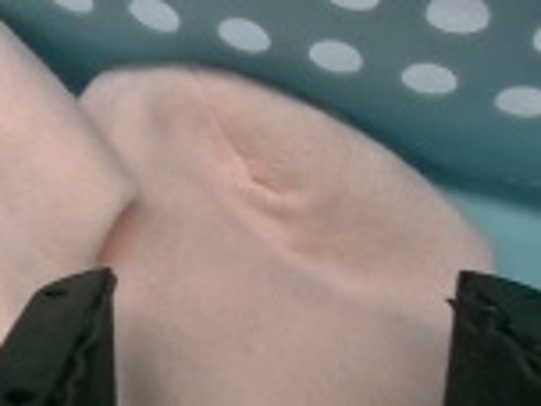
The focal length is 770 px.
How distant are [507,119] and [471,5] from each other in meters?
0.025

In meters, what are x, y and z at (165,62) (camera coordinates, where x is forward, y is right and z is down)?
(0.135, -0.018, -0.024)

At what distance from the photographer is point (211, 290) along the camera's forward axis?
0.102 meters

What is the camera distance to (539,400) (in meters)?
0.077

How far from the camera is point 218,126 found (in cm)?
12.9

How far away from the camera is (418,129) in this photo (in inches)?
5.23

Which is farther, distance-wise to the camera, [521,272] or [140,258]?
[521,272]

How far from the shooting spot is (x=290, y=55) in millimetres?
126

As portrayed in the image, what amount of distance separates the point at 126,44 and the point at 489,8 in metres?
0.060

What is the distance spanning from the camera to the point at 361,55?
12.2 centimetres

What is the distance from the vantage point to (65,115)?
0.378 feet

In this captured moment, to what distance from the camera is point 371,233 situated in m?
0.110

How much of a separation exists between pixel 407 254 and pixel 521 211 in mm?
38

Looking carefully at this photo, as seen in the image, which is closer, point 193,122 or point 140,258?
point 140,258

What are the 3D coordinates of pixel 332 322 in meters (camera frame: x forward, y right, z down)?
(0.103, 0.008, 0.016)

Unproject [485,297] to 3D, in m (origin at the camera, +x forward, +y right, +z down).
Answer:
(0.093, 0.025, 0.011)

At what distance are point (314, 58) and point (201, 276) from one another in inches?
1.69

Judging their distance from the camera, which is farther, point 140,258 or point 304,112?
point 304,112

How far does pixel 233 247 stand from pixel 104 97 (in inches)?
1.58

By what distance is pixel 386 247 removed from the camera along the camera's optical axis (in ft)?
0.362
